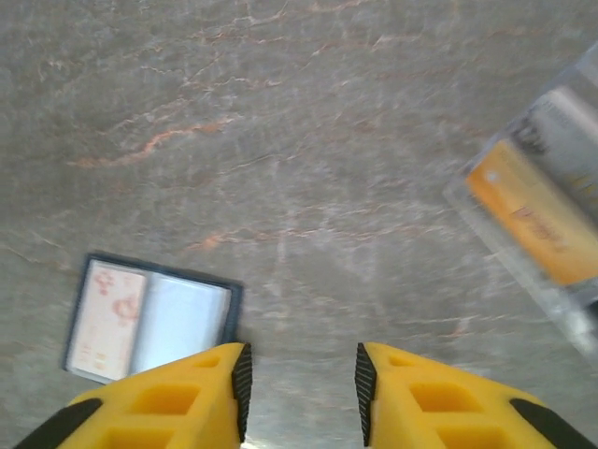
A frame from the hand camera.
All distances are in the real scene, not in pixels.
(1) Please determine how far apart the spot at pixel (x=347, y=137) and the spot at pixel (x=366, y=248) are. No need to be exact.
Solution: approx. 86 mm
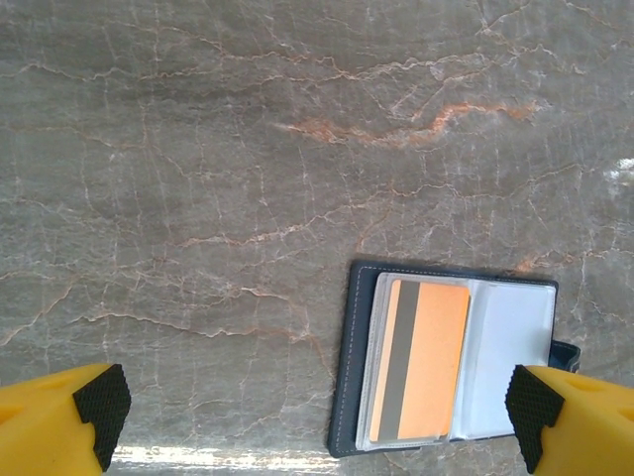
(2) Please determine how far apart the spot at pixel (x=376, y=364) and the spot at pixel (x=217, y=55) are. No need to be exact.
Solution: approx. 168 mm
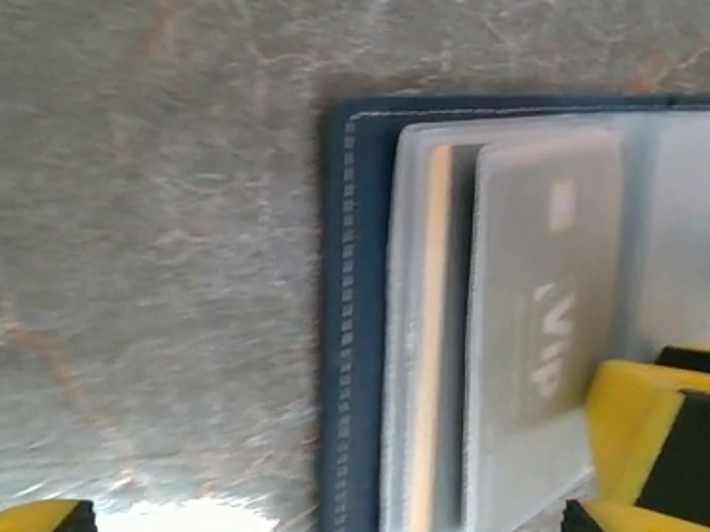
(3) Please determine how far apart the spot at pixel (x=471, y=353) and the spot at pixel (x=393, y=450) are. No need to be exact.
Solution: approx. 26 mm
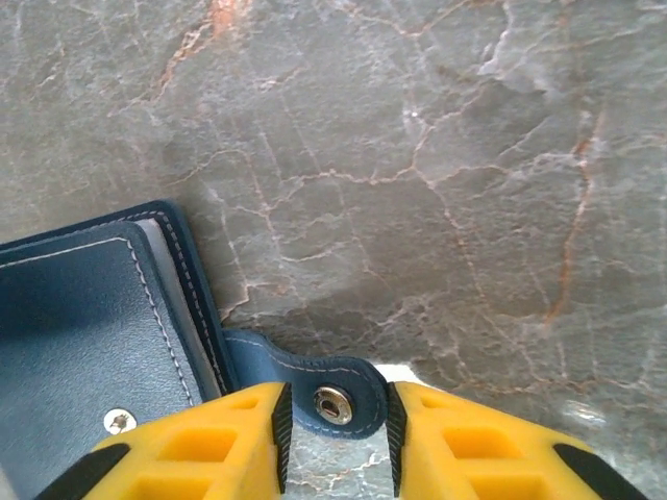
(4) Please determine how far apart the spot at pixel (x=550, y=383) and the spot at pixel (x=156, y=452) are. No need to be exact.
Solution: approx. 79 mm
